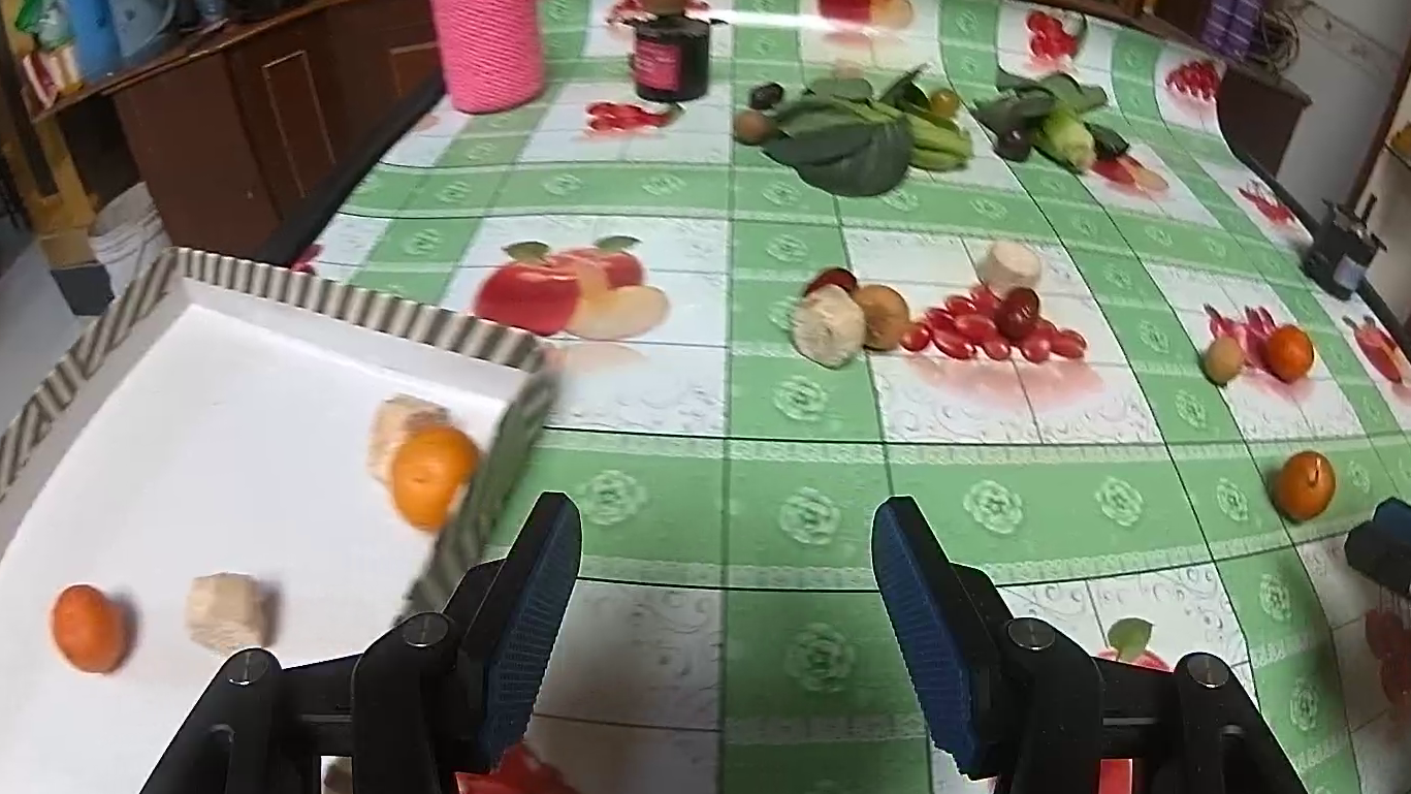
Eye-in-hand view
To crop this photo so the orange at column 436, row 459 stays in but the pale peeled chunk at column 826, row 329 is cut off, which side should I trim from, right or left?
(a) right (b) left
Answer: (a) right
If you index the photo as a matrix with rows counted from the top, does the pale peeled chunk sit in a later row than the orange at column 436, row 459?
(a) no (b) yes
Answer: (a) no
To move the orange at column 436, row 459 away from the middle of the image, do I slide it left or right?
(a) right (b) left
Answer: (b) left
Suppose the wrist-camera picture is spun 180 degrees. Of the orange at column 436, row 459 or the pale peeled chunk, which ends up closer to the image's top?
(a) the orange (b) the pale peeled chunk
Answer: (a) the orange
